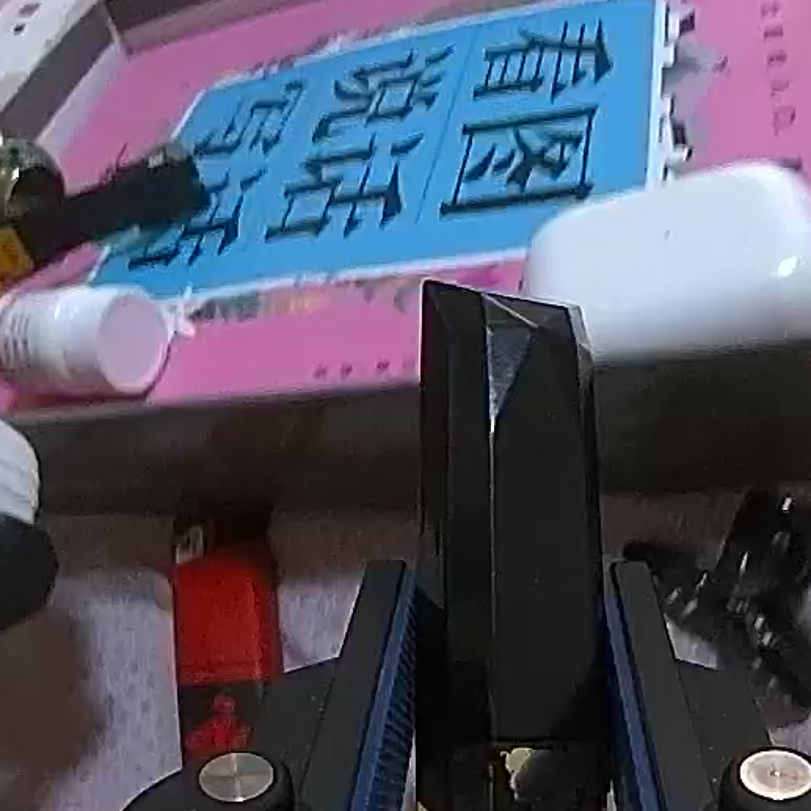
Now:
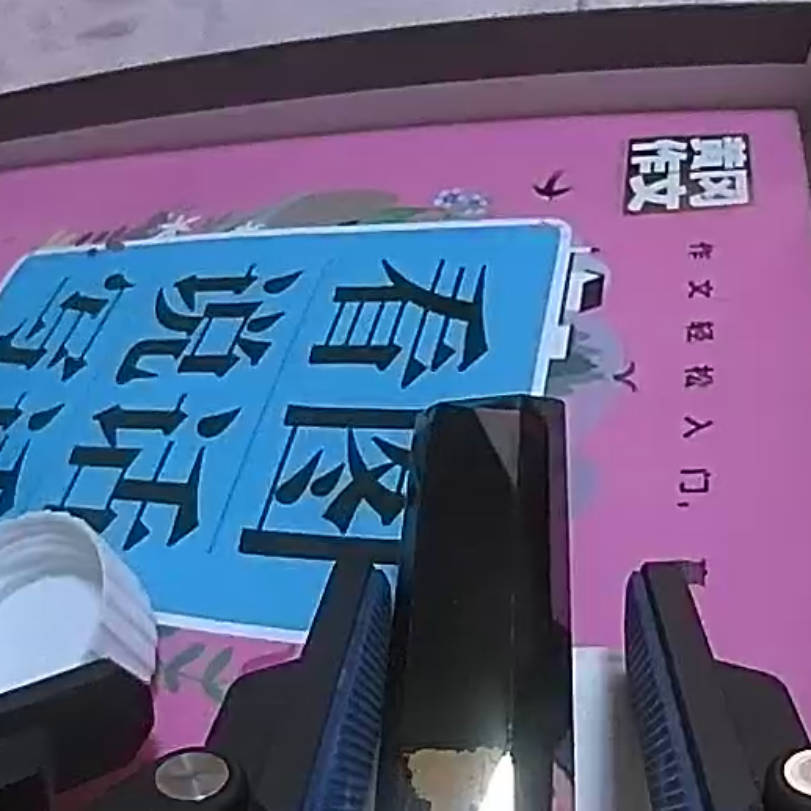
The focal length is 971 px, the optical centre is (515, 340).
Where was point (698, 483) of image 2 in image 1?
[787, 117]
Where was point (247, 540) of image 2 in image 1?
[446, 209]
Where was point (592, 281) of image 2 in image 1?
[686, 17]
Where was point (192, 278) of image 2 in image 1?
[361, 69]
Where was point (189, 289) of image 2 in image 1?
[361, 76]
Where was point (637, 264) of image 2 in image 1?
[719, 2]
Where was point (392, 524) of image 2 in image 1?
[560, 178]
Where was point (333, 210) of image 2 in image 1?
[468, 9]
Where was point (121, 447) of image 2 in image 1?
[327, 178]
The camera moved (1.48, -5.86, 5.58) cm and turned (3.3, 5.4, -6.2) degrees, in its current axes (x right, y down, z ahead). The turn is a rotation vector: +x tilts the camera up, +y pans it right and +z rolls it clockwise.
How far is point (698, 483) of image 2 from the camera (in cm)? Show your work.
Match in image 1: (787, 117)
Lens distortion: too large to triangulate
Depth ≈ 16.8 cm
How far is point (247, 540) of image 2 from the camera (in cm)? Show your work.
Match in image 1: (446, 209)
Lens distortion: too large to triangulate
Depth ≈ 17.5 cm
